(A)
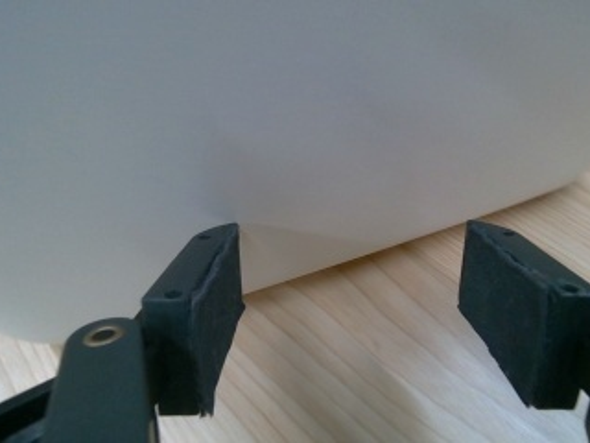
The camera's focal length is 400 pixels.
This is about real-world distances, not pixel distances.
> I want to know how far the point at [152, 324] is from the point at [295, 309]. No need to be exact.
around 0.08 m
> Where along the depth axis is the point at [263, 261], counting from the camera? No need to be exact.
around 0.12 m
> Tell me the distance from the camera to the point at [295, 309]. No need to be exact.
around 0.15 m
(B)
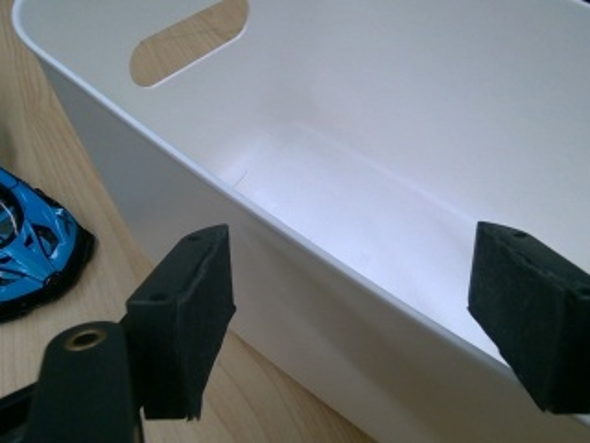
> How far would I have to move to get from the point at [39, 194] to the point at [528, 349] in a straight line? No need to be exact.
around 0.26 m
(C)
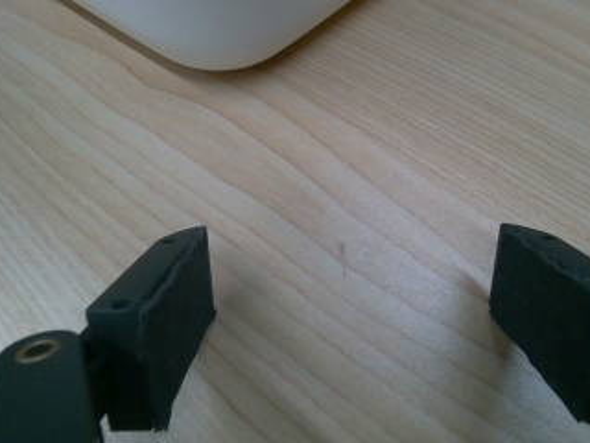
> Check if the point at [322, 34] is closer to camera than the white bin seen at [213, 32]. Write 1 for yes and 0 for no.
0
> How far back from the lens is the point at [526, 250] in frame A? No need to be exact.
around 0.08 m
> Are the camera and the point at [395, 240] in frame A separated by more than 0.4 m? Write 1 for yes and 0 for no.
0
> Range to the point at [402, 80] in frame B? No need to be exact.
around 0.25 m
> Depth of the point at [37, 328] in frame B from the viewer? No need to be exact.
around 0.22 m
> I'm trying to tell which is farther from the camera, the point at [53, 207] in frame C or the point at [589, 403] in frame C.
the point at [53, 207] in frame C
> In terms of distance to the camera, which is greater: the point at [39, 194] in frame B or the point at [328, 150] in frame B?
the point at [328, 150] in frame B
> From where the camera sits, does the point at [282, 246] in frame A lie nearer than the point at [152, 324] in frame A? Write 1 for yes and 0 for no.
0
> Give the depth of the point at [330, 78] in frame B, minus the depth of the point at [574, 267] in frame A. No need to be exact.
0.13 m
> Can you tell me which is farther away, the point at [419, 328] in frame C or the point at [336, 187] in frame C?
the point at [336, 187] in frame C
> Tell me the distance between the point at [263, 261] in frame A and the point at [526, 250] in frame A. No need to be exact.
around 0.07 m
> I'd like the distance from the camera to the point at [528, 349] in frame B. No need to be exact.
around 0.07 m
